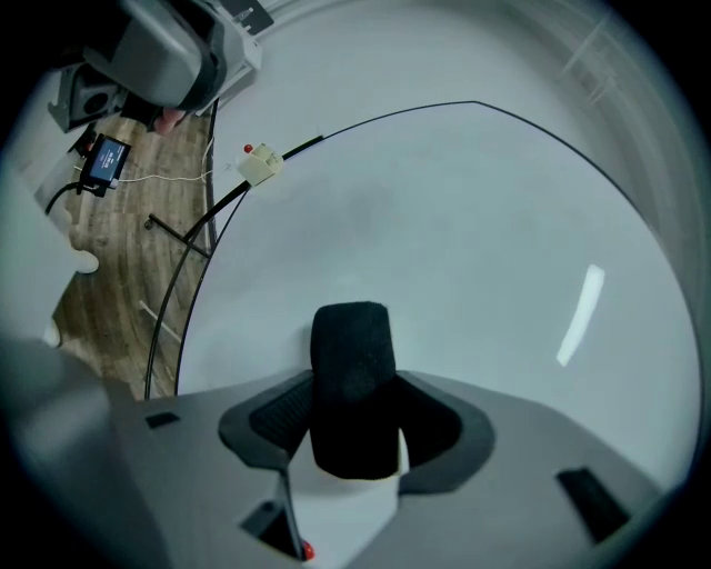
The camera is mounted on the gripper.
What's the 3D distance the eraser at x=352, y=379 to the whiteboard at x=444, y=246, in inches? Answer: approx. 5.2 inches
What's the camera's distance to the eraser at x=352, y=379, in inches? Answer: approx. 3.6 inches
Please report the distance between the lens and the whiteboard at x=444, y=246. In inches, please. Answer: approx. 5.5 inches
